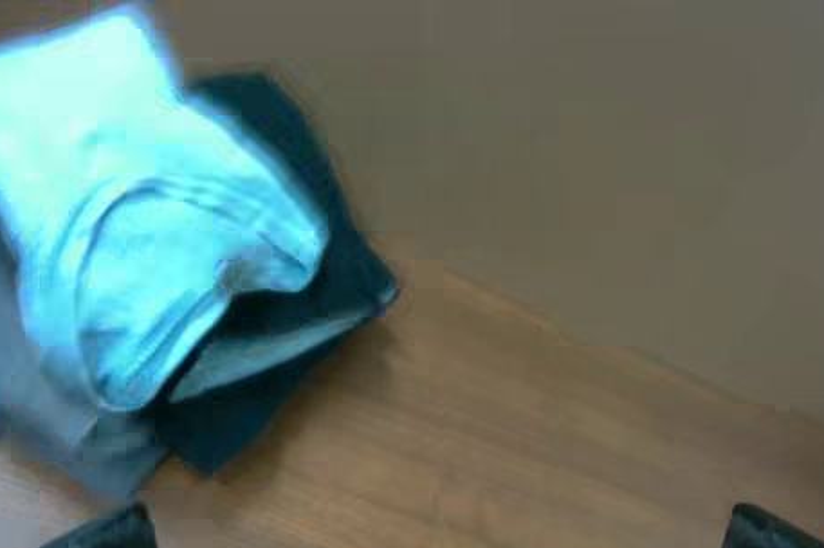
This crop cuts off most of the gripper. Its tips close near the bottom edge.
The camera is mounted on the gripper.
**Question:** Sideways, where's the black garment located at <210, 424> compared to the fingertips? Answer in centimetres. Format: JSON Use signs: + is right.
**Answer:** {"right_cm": -13.7}

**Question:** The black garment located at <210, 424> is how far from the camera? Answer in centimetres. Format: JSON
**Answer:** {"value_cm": 34.0}

